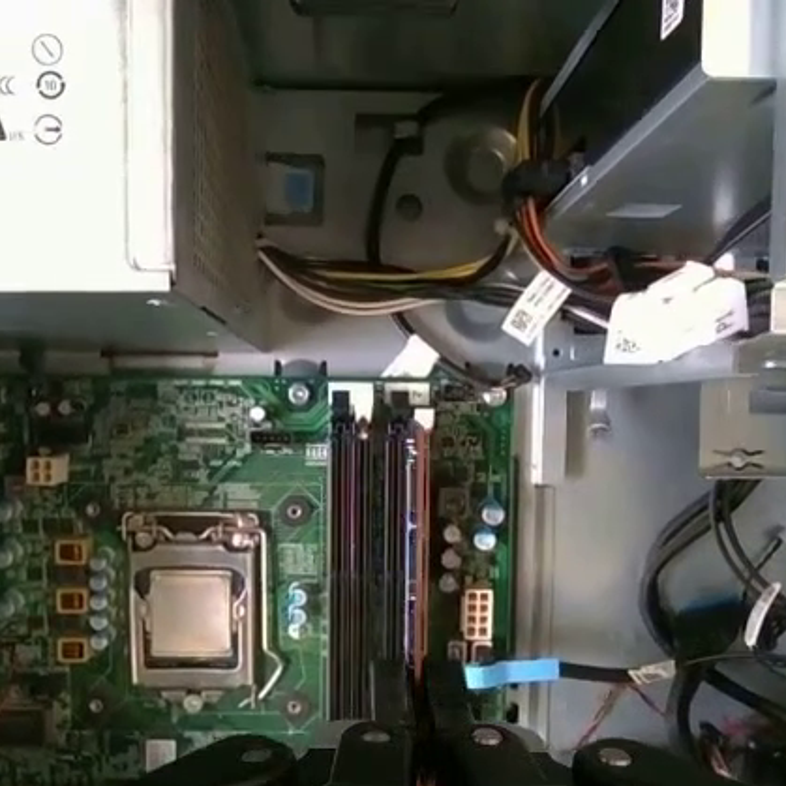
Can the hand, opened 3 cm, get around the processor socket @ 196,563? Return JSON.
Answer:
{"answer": false}
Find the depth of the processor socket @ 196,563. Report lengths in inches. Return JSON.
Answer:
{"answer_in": 10.7}
